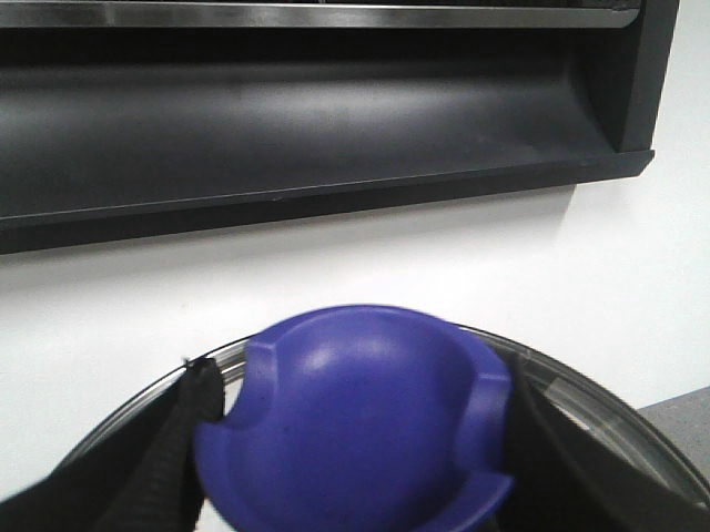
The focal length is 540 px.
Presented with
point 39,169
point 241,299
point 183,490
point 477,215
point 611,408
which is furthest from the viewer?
point 477,215

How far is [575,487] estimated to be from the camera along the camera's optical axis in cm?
7.1

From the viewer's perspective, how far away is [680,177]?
1.878ft

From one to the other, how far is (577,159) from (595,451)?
415 millimetres

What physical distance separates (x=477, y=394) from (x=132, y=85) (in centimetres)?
31.8

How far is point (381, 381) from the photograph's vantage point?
11.3 centimetres

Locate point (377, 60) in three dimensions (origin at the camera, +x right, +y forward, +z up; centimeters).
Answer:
(1.6, 41.0, 13.6)

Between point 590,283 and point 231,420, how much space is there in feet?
1.778

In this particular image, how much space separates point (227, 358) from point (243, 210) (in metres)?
0.189

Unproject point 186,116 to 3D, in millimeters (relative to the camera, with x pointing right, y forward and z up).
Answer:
(-109, 353, 81)

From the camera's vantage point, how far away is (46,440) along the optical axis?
41.2 cm

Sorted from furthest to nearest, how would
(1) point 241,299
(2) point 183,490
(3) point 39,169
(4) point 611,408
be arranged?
(1) point 241,299 > (3) point 39,169 > (4) point 611,408 > (2) point 183,490

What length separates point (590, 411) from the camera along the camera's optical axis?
0.180 m

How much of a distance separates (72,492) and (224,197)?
0.289 metres

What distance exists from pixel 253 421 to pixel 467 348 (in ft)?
0.144

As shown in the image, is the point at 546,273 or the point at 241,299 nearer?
the point at 241,299

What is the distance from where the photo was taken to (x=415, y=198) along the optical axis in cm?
40.3

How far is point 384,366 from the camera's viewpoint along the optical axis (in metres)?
0.115

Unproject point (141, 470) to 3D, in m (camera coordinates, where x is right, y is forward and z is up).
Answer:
(-0.027, 0.069, -0.029)

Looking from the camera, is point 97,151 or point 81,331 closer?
point 97,151

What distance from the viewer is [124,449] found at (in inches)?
2.87

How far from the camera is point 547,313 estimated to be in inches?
22.10

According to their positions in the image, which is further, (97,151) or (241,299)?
(241,299)
